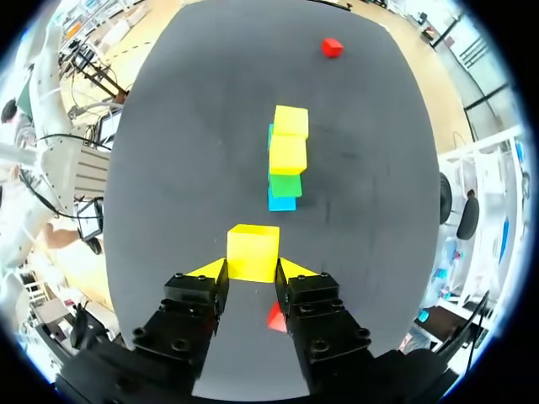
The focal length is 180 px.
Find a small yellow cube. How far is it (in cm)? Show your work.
Position in the image: (287, 149)
Endpoints: (269, 154), (306, 154)
Span in the image = 306 - 269 = 37 px
Physical span ≈ 3.2 cm
Distance from the camera = focal length * physical span / span in the image = 180 * 3.2 / 37 = 15.6 cm
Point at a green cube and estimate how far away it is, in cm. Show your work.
Position in the image: (285, 185)
Endpoints: (270, 186), (301, 185)
Span in the image = sqrt((301 - 270)^2 + (186 - 185)^2) = 31 px
Physical span ≈ 3.1 cm
Distance from the camera = focal length * physical span / span in the image = 180 * 3.1 / 31 = 18.0 cm
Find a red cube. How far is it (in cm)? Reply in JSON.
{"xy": [332, 52], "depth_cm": 23.6}
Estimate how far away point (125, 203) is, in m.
0.24
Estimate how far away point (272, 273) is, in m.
0.10
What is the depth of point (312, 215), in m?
0.23
